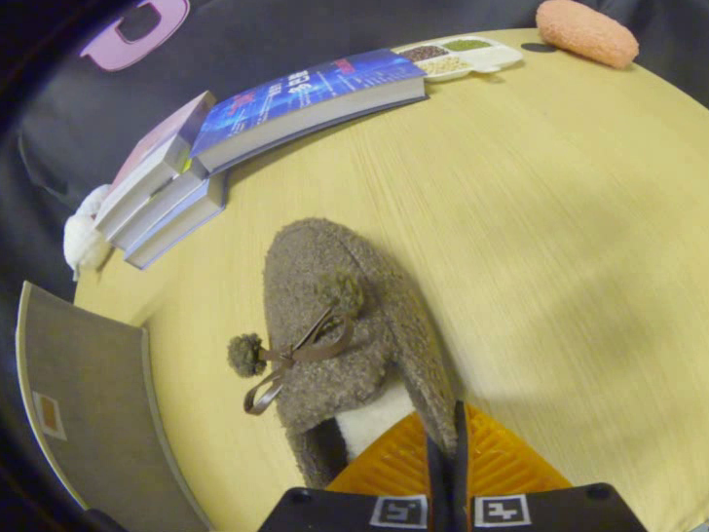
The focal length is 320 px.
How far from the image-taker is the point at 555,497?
0.047m

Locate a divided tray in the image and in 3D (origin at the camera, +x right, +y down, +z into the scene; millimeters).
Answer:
(463, 56), at (118, -350, 343)

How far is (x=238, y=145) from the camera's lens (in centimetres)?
31.3

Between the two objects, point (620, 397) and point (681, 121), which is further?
point (681, 121)

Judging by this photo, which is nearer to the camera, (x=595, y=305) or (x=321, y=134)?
(x=595, y=305)

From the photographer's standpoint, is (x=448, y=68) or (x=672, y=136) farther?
(x=448, y=68)

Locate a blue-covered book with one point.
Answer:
(308, 100)

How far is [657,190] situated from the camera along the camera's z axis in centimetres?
15.9

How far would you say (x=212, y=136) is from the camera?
0.317 metres

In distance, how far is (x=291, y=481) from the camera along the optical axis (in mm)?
165

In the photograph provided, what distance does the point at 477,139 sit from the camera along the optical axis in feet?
0.823

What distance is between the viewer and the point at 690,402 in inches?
3.30

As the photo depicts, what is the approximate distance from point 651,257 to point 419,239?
16.0 centimetres

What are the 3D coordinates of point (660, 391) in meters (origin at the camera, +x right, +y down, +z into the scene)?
(0.159, 0.077, 0.098)

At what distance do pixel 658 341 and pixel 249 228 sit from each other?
1.124ft

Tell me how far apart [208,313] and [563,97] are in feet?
1.459

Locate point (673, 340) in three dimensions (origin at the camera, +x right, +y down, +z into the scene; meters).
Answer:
(0.177, 0.046, 0.108)

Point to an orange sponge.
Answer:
(587, 32)

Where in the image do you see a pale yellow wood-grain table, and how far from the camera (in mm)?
(599, 222), 167 mm

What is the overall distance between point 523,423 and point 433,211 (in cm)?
17.0

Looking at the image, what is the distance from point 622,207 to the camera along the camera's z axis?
165 millimetres
